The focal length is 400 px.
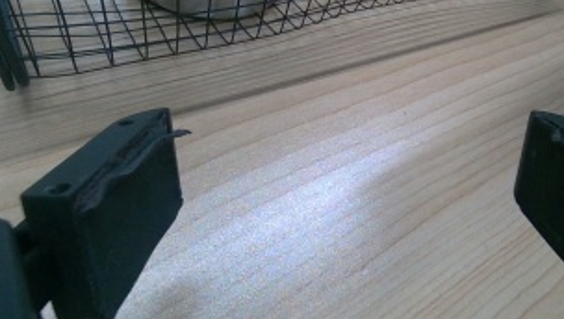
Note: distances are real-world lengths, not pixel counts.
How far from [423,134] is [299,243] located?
8.5 cm

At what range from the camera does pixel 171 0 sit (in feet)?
0.65

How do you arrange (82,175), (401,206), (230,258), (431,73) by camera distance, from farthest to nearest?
(431,73), (401,206), (230,258), (82,175)

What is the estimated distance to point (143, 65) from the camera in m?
0.18

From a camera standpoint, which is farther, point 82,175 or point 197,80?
point 197,80

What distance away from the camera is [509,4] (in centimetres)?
28.1

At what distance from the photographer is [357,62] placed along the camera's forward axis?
0.692ft

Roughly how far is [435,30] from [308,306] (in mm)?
189

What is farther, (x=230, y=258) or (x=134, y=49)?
(x=134, y=49)

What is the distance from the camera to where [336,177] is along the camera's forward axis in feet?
0.55

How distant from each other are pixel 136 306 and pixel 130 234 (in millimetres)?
56

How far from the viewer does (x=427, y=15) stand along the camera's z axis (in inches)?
9.84

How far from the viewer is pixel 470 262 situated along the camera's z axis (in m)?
0.15

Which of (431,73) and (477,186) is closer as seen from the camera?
(477,186)

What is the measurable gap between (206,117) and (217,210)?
1.71 inches

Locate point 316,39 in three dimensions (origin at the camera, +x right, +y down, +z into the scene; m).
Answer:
(0.019, -0.065, 0.215)

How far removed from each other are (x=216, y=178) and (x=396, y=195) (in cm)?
7.4

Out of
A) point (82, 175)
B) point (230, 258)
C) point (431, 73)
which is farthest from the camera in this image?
point (431, 73)

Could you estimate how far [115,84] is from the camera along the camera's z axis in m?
0.17

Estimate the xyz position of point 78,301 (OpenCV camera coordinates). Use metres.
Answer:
(-0.034, 0.024, 0.074)

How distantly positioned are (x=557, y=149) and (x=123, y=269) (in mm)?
91

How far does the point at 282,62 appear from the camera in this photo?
0.20m

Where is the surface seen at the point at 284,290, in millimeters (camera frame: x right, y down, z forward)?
(1, 44, 139)
